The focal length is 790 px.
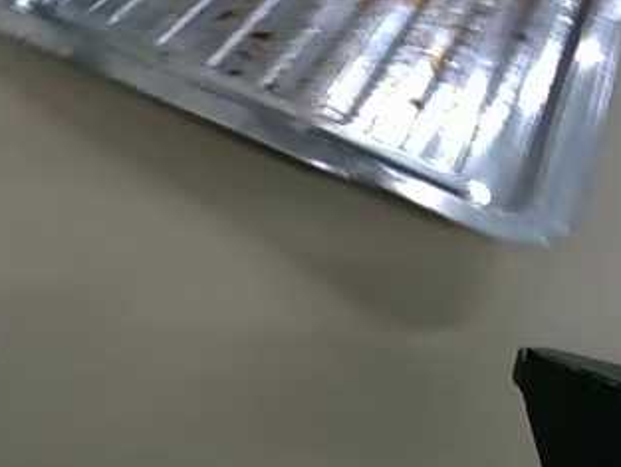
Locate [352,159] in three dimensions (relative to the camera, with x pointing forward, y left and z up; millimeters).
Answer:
(173, -8, 15)

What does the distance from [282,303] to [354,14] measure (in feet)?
0.322

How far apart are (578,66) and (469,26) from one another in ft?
0.099

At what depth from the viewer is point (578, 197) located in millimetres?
184

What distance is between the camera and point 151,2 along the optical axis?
197mm

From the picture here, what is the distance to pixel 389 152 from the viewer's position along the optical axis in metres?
0.177

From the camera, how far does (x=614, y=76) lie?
0.216 m

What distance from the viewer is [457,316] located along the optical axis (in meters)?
0.154

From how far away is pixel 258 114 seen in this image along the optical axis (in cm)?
17.7

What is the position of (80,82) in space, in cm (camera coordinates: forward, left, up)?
(17.4, 5.2, 3.4)

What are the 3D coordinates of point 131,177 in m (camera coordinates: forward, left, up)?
(0.159, 0.036, 0.011)

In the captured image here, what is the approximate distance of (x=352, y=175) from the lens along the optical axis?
0.561 ft

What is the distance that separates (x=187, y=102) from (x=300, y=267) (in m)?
0.048

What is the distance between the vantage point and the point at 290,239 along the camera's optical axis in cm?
15.8

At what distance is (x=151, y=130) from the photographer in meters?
0.168

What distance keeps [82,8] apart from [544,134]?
0.115 metres

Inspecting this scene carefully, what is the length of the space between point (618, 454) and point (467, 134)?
0.409 feet
